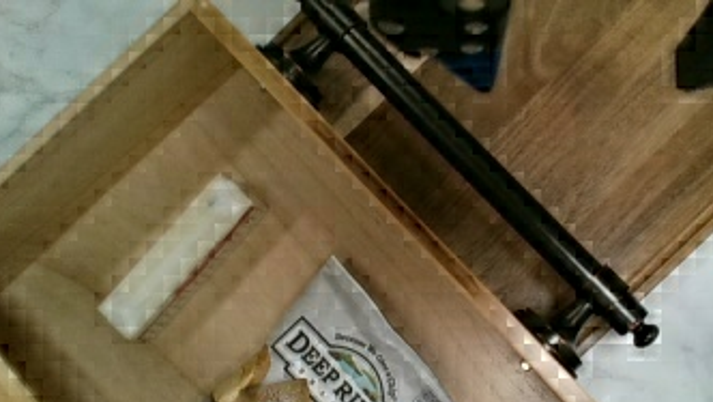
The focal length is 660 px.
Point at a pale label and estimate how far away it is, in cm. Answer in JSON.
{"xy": [175, 259], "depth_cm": 41.3}
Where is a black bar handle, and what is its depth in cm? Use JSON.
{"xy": [479, 179], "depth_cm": 38.8}
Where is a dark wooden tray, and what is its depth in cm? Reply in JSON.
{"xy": [656, 138], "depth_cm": 45.1}
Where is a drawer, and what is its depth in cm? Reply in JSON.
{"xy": [110, 119], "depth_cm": 40.5}
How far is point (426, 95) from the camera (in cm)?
40.1
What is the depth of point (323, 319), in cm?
41.6
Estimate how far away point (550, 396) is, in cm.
42.7
